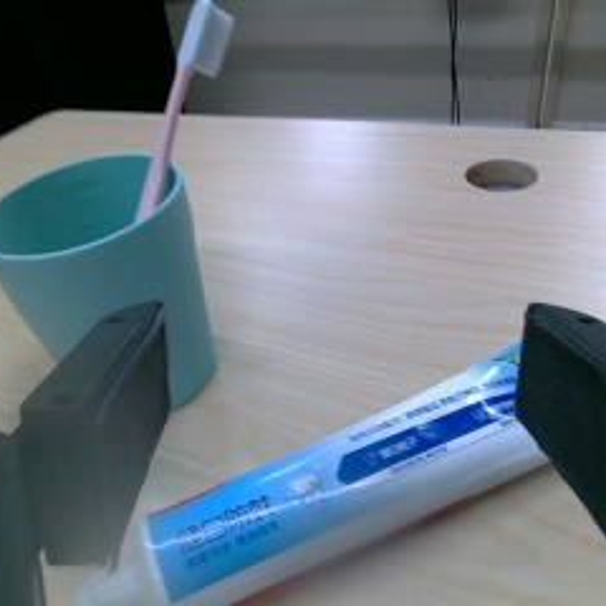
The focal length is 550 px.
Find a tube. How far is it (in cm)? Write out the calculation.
Position in the image: (367, 475)
Endpoints: (293, 456), (340, 554)
Size in the image = √((340 - 293)² + (554 - 456)²) = 109 px
True size ≈ 3.5 cm
Distance from the camera = focal length · true size / size in the image = 550 · 3.5 / 109 = 17.7 cm
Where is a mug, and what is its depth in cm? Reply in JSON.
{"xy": [82, 271], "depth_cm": 19.6}
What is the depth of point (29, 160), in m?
0.56
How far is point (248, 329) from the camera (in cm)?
30.0
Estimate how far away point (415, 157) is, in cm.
43.3
